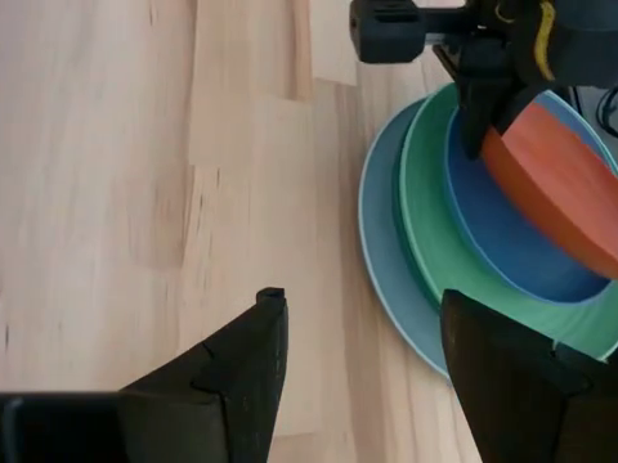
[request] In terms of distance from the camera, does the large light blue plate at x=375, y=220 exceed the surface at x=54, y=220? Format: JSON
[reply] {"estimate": true}
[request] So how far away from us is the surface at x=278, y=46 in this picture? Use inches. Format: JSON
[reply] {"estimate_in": 13.4}
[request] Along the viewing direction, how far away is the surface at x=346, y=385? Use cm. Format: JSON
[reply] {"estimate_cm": 28.5}
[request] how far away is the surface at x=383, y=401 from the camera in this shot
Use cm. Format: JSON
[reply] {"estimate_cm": 29.1}
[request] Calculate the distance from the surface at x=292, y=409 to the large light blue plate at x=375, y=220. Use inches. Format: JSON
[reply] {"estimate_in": 5.6}
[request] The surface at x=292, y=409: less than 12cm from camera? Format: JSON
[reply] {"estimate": false}
